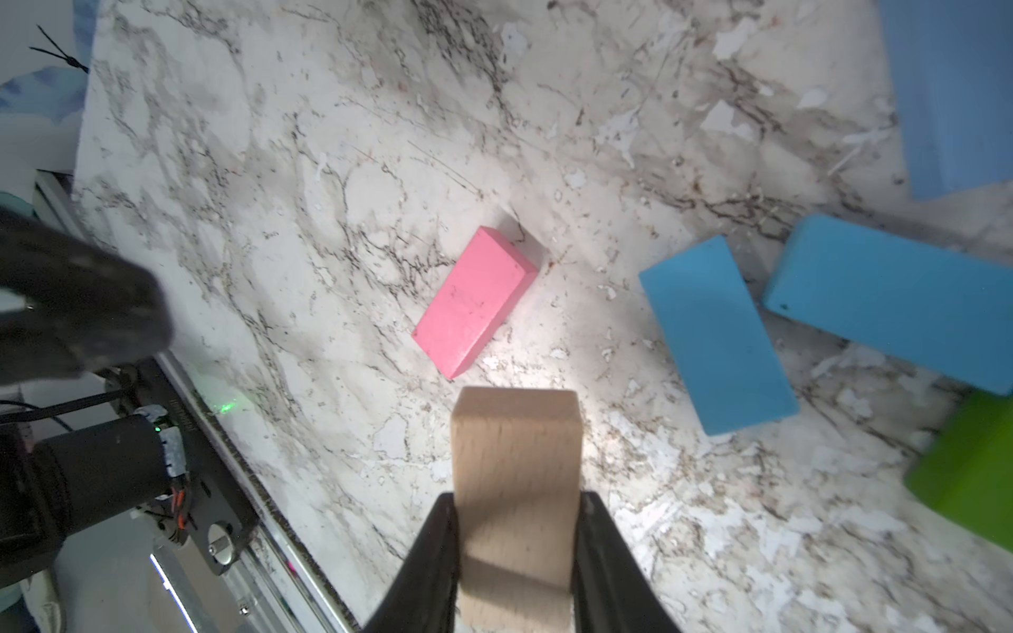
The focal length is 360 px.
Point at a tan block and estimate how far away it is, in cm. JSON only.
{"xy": [515, 429], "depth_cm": 7.8}
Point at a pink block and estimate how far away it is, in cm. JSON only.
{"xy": [490, 278], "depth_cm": 14.8}
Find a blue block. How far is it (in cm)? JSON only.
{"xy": [698, 295], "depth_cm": 11.8}
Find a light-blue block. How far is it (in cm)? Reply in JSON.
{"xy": [916, 299], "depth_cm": 9.7}
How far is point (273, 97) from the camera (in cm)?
21.2
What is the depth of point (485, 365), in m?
0.171
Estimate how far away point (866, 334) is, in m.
0.102
